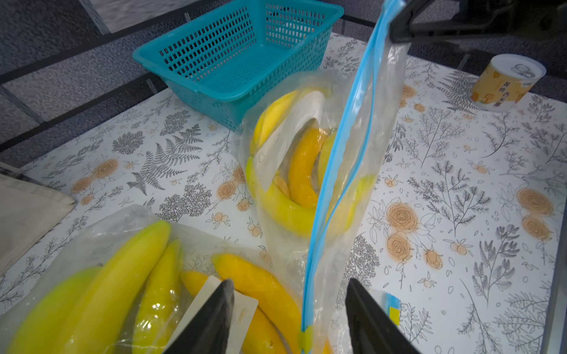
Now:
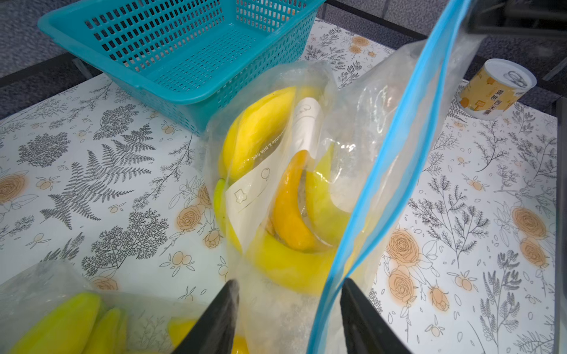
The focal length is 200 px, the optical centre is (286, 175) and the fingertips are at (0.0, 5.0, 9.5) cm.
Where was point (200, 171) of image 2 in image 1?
[235, 157]
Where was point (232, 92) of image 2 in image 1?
[260, 95]
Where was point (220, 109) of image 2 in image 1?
[251, 108]
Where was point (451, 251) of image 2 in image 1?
[449, 222]
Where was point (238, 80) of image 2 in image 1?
[265, 85]
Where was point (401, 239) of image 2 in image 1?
[401, 211]
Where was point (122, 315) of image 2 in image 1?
[182, 246]
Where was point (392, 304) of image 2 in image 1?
[389, 260]
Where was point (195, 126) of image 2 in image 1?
[232, 122]
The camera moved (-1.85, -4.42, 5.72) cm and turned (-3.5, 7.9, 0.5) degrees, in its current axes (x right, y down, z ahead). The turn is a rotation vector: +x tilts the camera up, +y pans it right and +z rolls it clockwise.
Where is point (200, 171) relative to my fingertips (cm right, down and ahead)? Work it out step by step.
Match in image 1: (235, 157)
Lens distortion: small
With the camera's turn undone = (235, 157) rotated by (3.5, -7.9, -0.5) degrees = (204, 144)
Shift in y = 144 - 171 = -27 px
Pixels from centre = 144 - 175 = -31 px
Depth = (focal length × move down - pixels from centre × move ahead) / shift = (200 × (-4.42) - (-31) × 5.72) / (-27) = (-884 - (-177.32)) / (-27) = -706.68 / (-27) = 26.2 cm
Right of the camera = (x - centre x) × depth / focal length = (200 - 286) × 26.2 / 200 = -11.3 cm
Down from the camera = (y - centre y) × depth / focal length = (171 - 175) × 26.2 / 200 = -0.5 cm
Offset = (right, down, depth) - fingertips = (-11.3, -0.5, 26.2) - (0.0, 5.0, 9.5) = (-11.3, -5.5, 16.7) cm
Between the fingers? no
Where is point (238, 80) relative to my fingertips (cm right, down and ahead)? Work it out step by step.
Match in image 1: (265, 85)
Lens distortion: small, but non-square pixels can throw off triangulation
Estimated depth ≈ 25.1 cm
Right of the camera ≈ -6.1 cm
Down from the camera ≈ -11.2 cm
Offset = (right, down, depth) - fingertips = (-6.1, -11.2, 25.1) - (0.0, 5.0, 9.5) = (-6.1, -16.2, 15.6) cm
Between the fingers? no
